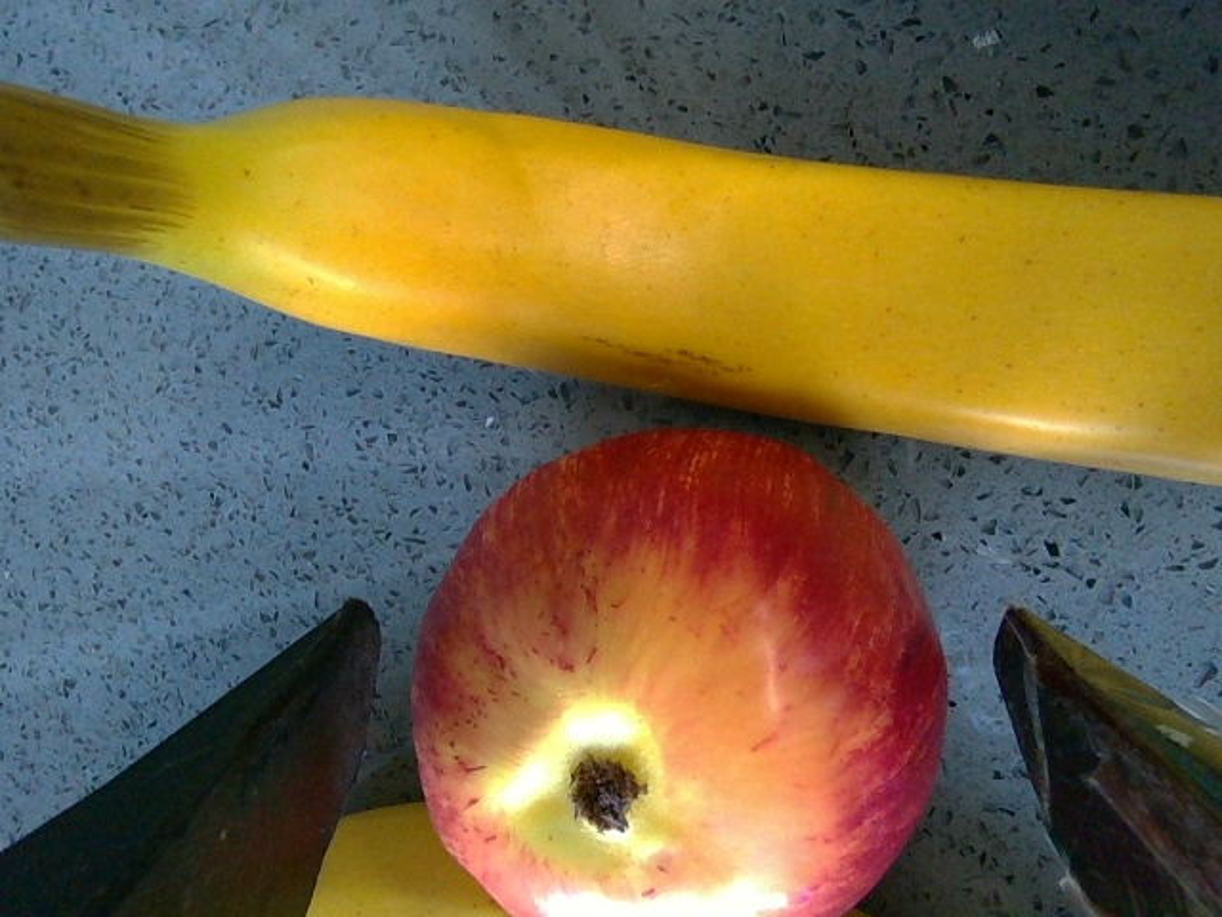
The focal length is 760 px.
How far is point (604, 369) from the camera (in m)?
0.118
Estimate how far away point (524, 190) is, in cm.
10.5
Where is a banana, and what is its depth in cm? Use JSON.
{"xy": [1007, 316], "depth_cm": 9.9}
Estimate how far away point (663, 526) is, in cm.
8.9
